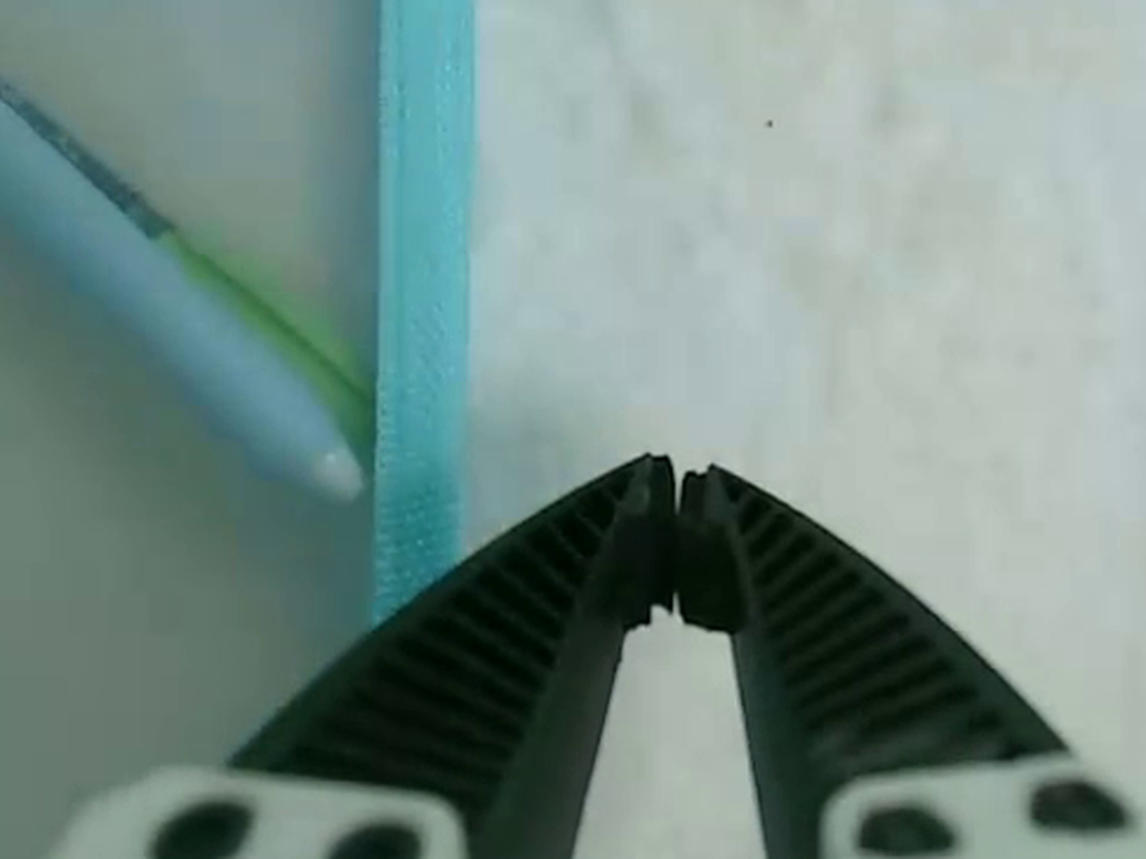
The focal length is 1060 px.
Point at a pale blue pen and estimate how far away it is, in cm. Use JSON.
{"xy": [257, 398], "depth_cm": 15.7}
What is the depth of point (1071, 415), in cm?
18.0
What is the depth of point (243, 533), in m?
0.159
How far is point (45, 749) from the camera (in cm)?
14.9
